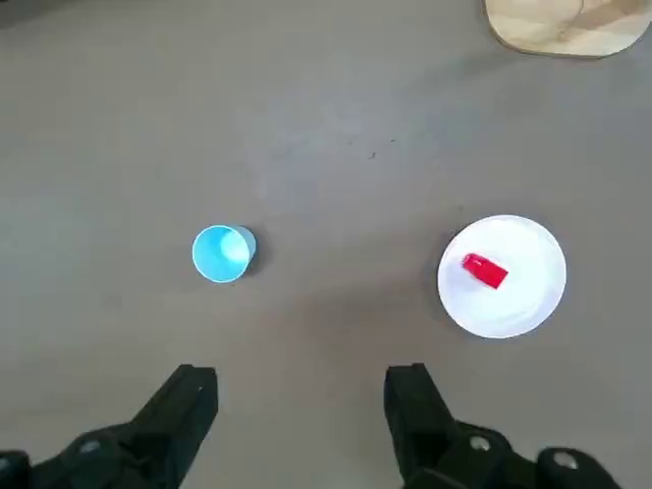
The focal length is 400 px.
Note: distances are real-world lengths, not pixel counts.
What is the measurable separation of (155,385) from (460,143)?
24.00 inches

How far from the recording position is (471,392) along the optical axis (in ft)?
2.040

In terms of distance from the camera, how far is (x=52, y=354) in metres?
0.644

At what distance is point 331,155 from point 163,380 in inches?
17.70

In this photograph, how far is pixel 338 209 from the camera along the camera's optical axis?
58.3 cm

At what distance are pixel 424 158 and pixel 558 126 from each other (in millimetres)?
191

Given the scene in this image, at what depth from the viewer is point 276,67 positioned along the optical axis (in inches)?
21.74

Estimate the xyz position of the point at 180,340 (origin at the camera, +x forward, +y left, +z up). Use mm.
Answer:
(630, 238, -148)

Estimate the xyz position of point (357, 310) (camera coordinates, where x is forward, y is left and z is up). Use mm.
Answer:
(608, -43, -95)

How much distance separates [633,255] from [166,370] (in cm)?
73.9

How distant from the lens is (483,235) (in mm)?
570

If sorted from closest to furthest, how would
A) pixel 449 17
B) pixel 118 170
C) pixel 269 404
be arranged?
pixel 449 17
pixel 118 170
pixel 269 404

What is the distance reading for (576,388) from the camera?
2.010 feet

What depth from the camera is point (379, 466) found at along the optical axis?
651 mm

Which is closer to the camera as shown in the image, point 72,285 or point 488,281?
point 488,281

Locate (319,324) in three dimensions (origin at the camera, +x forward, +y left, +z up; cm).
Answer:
(61.4, 1.5, -11.8)

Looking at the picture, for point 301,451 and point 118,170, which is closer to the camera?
point 118,170

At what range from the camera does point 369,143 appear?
1.853 feet

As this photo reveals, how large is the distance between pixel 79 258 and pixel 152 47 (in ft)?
1.107

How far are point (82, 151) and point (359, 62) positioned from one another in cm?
42.9

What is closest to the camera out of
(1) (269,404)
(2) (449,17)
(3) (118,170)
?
(2) (449,17)

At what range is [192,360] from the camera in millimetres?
634

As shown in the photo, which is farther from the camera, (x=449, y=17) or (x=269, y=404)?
(x=269, y=404)
